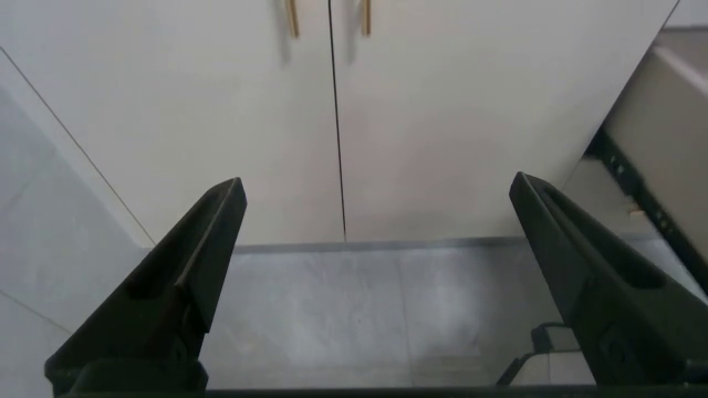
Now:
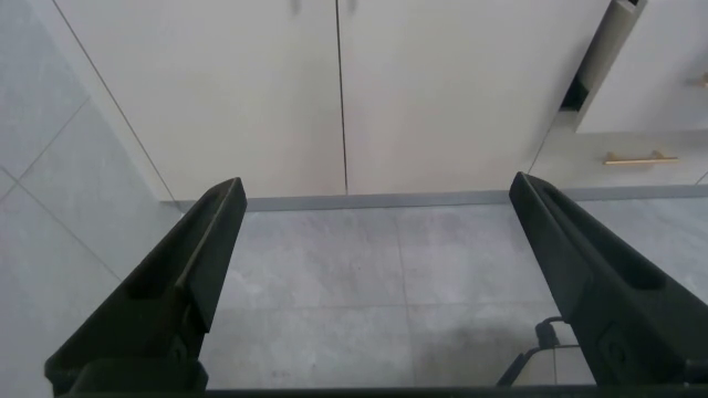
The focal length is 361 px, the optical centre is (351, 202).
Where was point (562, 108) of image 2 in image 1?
[586, 155]
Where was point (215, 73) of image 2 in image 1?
[196, 127]
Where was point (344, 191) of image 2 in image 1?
[342, 238]
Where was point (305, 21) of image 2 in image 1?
[299, 74]
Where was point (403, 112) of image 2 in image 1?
[409, 164]
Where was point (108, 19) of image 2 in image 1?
[71, 72]
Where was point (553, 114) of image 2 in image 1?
[576, 165]
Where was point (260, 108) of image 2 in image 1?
[249, 161]
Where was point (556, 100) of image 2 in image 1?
[580, 151]
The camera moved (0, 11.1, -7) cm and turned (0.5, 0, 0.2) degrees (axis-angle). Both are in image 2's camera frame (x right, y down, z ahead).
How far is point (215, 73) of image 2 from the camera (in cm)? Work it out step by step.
Match in image 1: (196, 127)
Lens distortion: small
Without the rotation = (196, 127) rotated by (-0.5, 0, -0.2) degrees = (196, 131)
Parallax in y = 131 − 73 = 58 px
Pixels from centre = 131 − 202 = -71 px
Depth = (focal length × move down − pixels from centre × move ahead) / parallax = (361 × 11.1 − (-71) × (-7)) / 58 = (4007.1 − 497) / 58 = 3510.1 / 58 = 60.5 cm
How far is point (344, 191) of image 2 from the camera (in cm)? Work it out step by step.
Match in image 1: (342, 238)
Lens distortion: small
Without the rotation = (342, 238) rotated by (-0.5, 0, -0.2) degrees = (342, 241)
Parallax in y = 241 − 191 = 50 px
Pixels from centre = 241 − 202 = 39 px
Depth = (focal length × move down − pixels from centre × move ahead) / parallax = (361 × 11.1 − 39 × (-7)) / 50 = (4007.1 − (-273)) / 50 = 4280.1 / 50 = 85.6 cm
